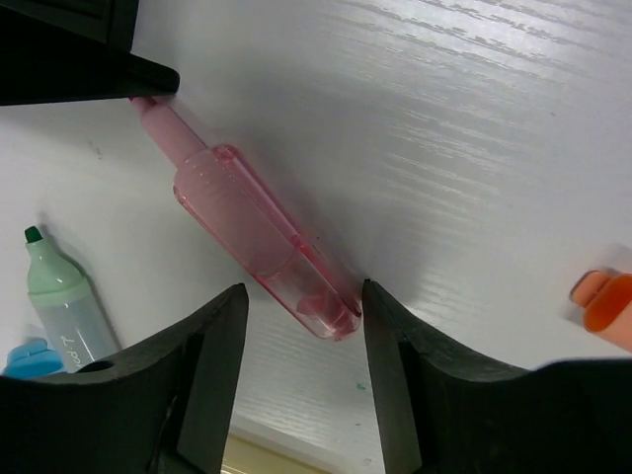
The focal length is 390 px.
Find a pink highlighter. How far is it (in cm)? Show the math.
Location: (218, 188)
Endpoints: (217, 239), (268, 190)
Apparent size = √((268 - 217)² + (239 - 190)²) = 71 px
Actual size ≈ 2.4 cm
Distance from the camera = focal length · actual size / apparent size = 390 · 2.4 / 71 = 13.2 cm
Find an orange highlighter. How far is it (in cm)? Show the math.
Location: (602, 293)
Endpoints: (601, 271), (601, 337)
Apparent size = 337 - 271 = 66 px
Actual size ≈ 2.3 cm
Distance from the camera = focal length · actual size / apparent size = 390 · 2.3 / 66 = 13.6 cm
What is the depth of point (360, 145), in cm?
13.1
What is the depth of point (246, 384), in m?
0.176
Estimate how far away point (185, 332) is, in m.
0.095
